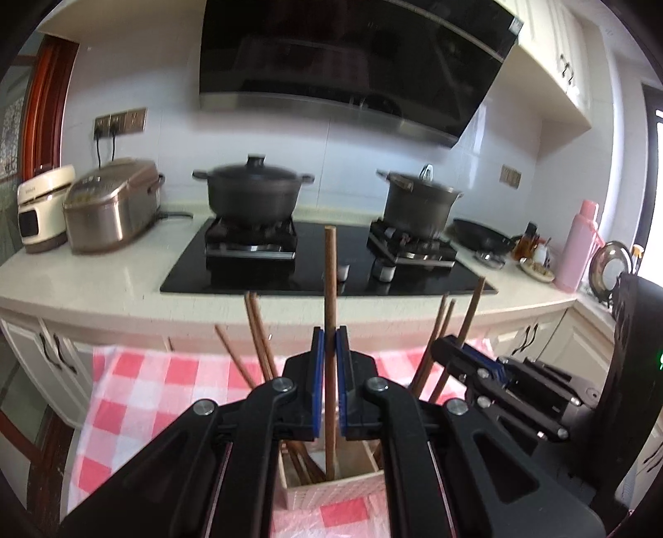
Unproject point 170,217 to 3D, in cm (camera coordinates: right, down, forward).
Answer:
(-54.4, -18.8, 73.6)

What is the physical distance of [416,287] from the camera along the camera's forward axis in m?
0.551

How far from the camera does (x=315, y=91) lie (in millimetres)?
615

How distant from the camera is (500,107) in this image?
2.772 ft

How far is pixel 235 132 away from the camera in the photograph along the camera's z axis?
2.392ft

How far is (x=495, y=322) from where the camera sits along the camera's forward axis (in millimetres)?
531

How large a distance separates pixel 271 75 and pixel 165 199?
568 mm

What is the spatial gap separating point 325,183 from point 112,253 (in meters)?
0.730

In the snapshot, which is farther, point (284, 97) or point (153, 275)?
point (284, 97)

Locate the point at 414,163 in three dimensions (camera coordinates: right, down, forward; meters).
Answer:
(0.335, -0.434, 0.918)

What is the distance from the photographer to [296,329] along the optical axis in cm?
39.2

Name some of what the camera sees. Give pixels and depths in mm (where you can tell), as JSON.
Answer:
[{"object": "bench", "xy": [103, 269]}, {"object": "rice cooker", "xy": [112, 205]}, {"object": "white holder", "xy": [332, 488], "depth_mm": 155}, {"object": "brown wooden chopstick", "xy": [329, 289]}]

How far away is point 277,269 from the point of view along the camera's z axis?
528 mm

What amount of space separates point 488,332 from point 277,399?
0.688 meters

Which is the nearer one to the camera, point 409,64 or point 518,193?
point 409,64

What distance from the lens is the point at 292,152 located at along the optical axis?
31.94 inches

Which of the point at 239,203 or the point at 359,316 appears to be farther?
the point at 239,203

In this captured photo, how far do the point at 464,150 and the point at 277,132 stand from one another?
79.4 cm
